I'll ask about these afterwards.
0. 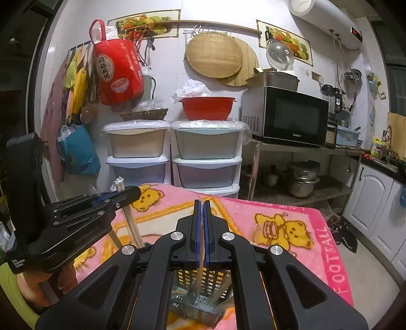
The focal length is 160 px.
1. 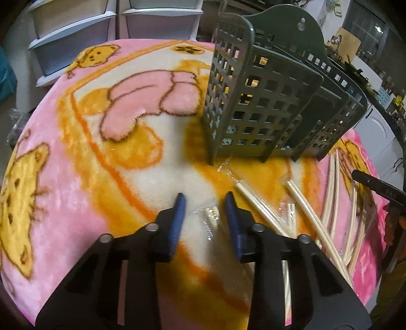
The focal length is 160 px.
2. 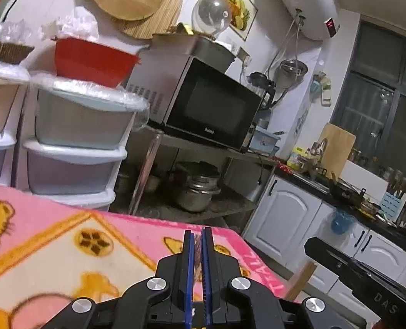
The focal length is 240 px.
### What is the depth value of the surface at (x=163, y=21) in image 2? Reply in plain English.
The z-distance from the camera to the surface at (x=163, y=21) in image 2 is 93.6 centimeters.

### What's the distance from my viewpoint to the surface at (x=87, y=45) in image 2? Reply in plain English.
The distance between the camera and the surface at (x=87, y=45) in image 2 comes out to 51.4 centimeters.

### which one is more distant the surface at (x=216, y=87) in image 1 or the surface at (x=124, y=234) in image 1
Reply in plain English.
Measured from the camera, the farther of the surface at (x=216, y=87) in image 1 and the surface at (x=124, y=234) in image 1 is the surface at (x=216, y=87) in image 1.

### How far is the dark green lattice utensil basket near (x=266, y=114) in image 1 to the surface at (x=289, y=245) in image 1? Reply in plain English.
As the crow flies, the dark green lattice utensil basket near (x=266, y=114) in image 1 to the surface at (x=289, y=245) in image 1 is 9.1 centimeters.

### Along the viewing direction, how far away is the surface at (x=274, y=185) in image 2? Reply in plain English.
In camera coordinates, the surface at (x=274, y=185) in image 2 has a depth of 171.6 centimeters.

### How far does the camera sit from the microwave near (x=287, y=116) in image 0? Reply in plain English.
The microwave near (x=287, y=116) in image 0 appears at a camera distance of 66.2 centimeters.

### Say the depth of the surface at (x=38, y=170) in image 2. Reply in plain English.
Seen from the camera, the surface at (x=38, y=170) in image 2 lies at a depth of 55.0 centimeters.

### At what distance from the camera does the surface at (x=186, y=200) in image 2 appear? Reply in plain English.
The depth of the surface at (x=186, y=200) in image 2 is 111.9 centimeters.

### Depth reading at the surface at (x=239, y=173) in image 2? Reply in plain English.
In camera coordinates, the surface at (x=239, y=173) in image 2 has a depth of 188.2 centimeters.

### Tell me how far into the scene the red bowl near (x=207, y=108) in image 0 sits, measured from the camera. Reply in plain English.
The z-distance from the camera to the red bowl near (x=207, y=108) in image 0 is 69.4 centimeters.

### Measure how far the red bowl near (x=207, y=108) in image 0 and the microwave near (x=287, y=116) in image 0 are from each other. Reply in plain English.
Measured point to point, the red bowl near (x=207, y=108) in image 0 and the microwave near (x=287, y=116) in image 0 are 40.0 centimeters apart.

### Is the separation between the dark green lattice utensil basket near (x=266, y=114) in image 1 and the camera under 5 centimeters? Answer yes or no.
No

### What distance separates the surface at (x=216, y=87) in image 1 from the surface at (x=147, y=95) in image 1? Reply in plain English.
In the real scene, the surface at (x=216, y=87) in image 1 and the surface at (x=147, y=95) in image 1 are separated by 11.2 centimeters, point to point.

